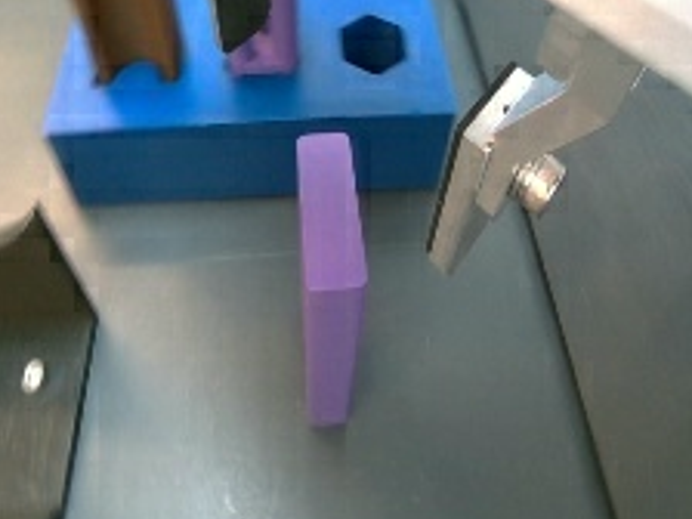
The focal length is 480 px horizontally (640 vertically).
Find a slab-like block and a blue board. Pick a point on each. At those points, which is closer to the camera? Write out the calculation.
Slab-like block: at (335, 251), depth ≈ 16.4 cm
Blue board: at (211, 131), depth ≈ 26.5 cm
Compare the depths: 16.4 < 26.5
Answer: slab-like block
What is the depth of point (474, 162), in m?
0.113
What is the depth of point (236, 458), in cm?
23.0
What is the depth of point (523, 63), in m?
0.320
